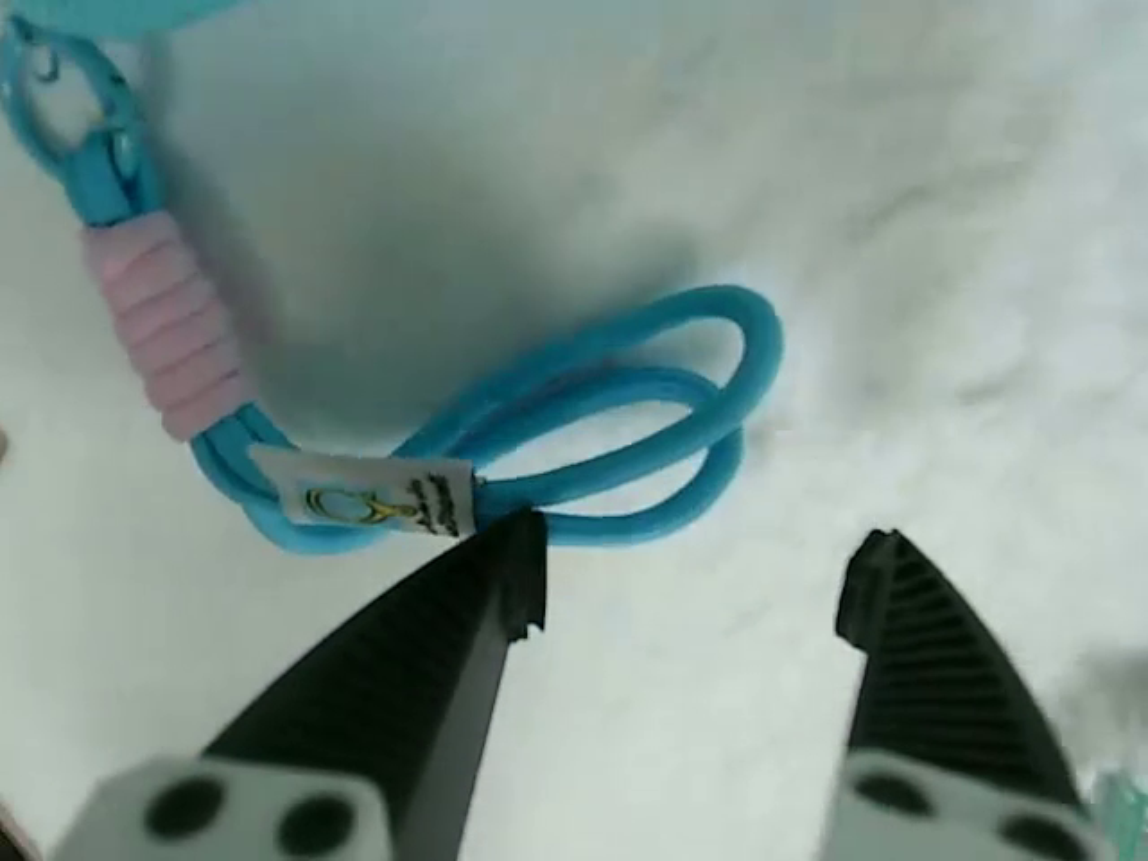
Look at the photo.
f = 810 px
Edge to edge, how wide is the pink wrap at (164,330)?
about 17mm
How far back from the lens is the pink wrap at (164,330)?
about 129mm
